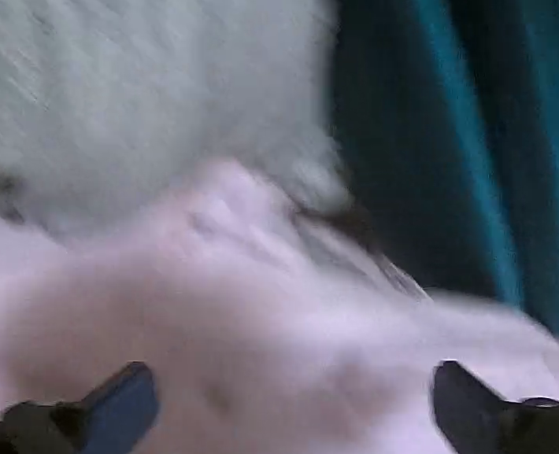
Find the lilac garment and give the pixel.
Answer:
[242,314]

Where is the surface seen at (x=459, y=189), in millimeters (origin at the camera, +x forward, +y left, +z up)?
(273, -86, 18)

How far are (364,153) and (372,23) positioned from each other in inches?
3.56

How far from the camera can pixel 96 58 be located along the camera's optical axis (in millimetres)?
183

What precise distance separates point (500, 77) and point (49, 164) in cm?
17.3

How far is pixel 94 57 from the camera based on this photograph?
7.18 inches

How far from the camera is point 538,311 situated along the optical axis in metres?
0.33

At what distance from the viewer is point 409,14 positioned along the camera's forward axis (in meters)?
0.21

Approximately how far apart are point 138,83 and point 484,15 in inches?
4.94

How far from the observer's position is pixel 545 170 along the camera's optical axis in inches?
9.43

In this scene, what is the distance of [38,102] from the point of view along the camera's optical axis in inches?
7.17

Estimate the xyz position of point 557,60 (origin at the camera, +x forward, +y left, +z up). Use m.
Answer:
(0.205, -0.108, 0.065)

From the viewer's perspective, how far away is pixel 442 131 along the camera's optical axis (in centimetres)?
24.7

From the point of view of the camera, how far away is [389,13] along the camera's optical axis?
0.21 m

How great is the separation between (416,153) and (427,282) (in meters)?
0.13
